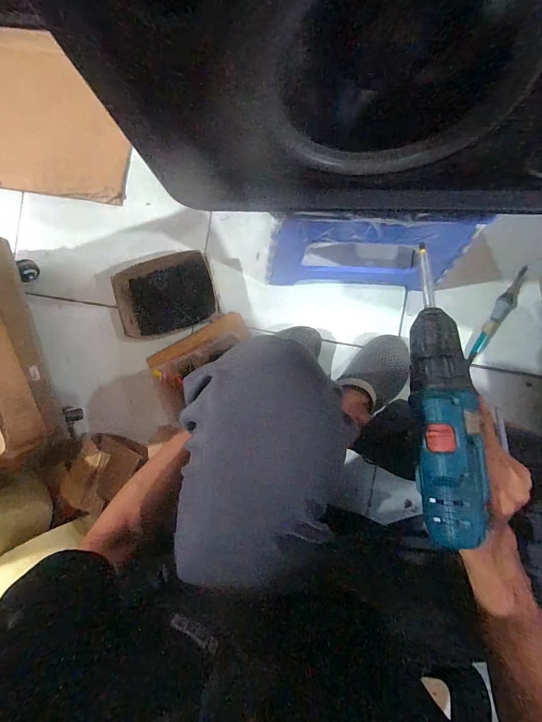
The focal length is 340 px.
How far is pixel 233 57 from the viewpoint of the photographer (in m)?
0.371

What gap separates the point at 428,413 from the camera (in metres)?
0.266

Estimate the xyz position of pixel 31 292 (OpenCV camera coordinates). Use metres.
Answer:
(-0.455, -0.131, 0.652)

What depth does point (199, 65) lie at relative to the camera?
37.5 centimetres

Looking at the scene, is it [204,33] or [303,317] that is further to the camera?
[303,317]

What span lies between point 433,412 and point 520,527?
72.9cm

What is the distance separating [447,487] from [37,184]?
89.6cm

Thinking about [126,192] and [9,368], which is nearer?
[9,368]

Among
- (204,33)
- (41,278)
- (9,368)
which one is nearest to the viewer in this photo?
(204,33)

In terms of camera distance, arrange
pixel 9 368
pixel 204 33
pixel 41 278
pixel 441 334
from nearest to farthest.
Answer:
pixel 441 334 < pixel 204 33 < pixel 9 368 < pixel 41 278

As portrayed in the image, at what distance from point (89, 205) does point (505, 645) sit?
90.0 centimetres

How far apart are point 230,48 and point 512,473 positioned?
49.9 cm

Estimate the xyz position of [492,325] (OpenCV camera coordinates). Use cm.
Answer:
(40.8, -6.6, 63.5)

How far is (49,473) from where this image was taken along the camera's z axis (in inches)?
24.31

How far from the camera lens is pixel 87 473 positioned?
0.565 metres

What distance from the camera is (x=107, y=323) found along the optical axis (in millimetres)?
700

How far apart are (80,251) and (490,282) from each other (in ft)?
2.620

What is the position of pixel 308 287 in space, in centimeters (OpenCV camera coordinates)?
(7.3, -14.3, 67.2)

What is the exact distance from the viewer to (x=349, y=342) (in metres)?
0.681

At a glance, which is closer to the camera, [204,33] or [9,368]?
[204,33]

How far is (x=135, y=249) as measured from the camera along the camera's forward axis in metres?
0.703

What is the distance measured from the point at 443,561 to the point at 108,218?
0.790 meters

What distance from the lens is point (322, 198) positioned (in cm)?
39.9
